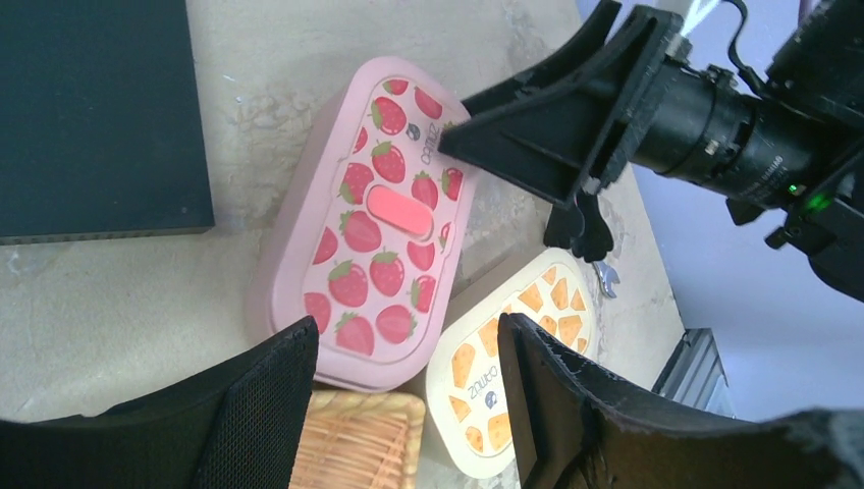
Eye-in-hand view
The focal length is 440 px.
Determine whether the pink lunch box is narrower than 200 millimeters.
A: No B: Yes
B
